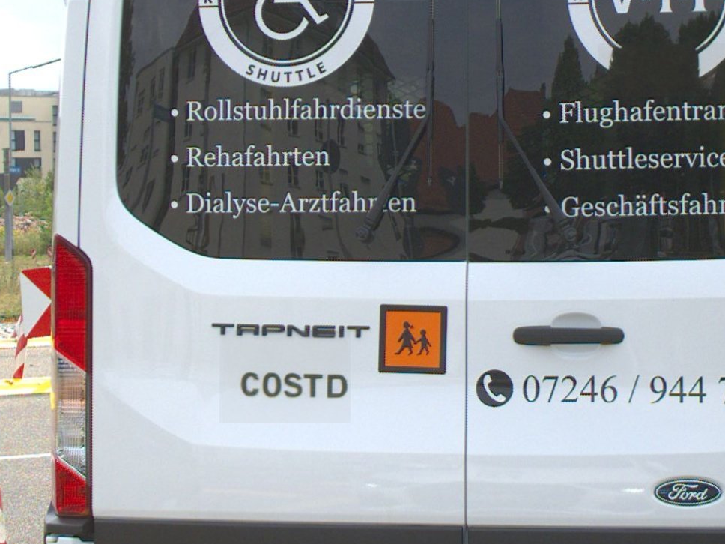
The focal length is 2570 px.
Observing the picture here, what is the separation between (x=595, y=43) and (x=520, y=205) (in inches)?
14.8

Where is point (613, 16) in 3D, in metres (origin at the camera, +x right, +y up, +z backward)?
(0.54, 0.54, -5.51)

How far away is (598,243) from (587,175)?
0.15 m

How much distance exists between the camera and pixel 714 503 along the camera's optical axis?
5348mm

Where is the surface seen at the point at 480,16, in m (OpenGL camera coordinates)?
(0.25, 0.54, -5.49)

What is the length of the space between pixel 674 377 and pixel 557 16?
0.80m

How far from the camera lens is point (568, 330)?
5.38 metres

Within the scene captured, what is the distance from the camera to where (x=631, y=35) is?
217 inches

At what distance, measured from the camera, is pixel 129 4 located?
5524mm

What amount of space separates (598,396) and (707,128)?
1.99 feet

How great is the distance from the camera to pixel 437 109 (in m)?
5.47

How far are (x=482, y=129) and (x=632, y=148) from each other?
34cm

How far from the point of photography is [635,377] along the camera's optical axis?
540 cm

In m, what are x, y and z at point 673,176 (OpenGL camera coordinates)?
(0.65, 0.20, -5.34)

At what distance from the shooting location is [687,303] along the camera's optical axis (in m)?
5.39

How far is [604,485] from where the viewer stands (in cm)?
534

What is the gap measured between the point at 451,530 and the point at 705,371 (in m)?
0.63

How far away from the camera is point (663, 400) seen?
17.6ft
